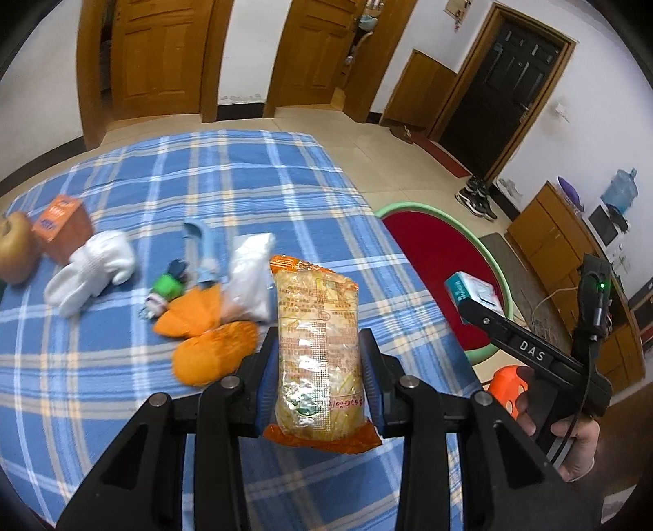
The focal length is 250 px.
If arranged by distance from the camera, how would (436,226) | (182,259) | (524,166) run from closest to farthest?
(182,259) < (436,226) < (524,166)

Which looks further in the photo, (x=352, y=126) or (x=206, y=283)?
(x=352, y=126)

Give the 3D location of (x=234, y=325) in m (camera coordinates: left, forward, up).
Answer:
(0.056, 0.150, -0.035)

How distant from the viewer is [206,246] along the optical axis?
7.05 inches

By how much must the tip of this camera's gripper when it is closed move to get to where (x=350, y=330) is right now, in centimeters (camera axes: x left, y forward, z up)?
(-1.3, -1.5, 0.6)

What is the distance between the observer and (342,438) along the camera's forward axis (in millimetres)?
87

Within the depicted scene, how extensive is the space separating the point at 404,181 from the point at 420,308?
1.519 m

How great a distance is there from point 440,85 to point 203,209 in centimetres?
277.5

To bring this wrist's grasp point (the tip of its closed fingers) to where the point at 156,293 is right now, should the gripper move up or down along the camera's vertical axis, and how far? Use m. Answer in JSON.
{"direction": "up", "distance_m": 0.019}

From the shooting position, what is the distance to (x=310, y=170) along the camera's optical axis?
11.80 inches

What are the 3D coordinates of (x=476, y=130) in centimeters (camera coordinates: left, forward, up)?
(-162.3, 198.8, 148.4)

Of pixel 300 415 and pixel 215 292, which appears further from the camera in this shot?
pixel 215 292

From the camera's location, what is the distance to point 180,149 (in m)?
0.261

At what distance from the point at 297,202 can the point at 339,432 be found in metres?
0.226

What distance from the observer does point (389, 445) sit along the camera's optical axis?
0.474 feet

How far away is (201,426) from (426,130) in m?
3.091

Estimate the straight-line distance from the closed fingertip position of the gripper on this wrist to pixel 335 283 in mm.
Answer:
29

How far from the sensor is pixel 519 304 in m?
1.155

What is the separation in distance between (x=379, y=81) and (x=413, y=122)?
0.712m

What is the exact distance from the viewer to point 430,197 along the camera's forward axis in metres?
1.509

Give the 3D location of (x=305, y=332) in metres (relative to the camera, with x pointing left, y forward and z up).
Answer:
(0.008, 0.110, -0.028)

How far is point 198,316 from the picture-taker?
0.149 m

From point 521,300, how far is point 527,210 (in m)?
0.680

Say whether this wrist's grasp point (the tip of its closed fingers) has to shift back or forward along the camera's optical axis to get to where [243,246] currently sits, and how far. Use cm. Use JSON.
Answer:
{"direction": "forward", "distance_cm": 4.9}

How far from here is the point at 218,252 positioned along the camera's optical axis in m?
0.199

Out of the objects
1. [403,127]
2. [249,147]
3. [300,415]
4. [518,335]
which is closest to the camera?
[300,415]

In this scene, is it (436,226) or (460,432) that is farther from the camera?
(436,226)
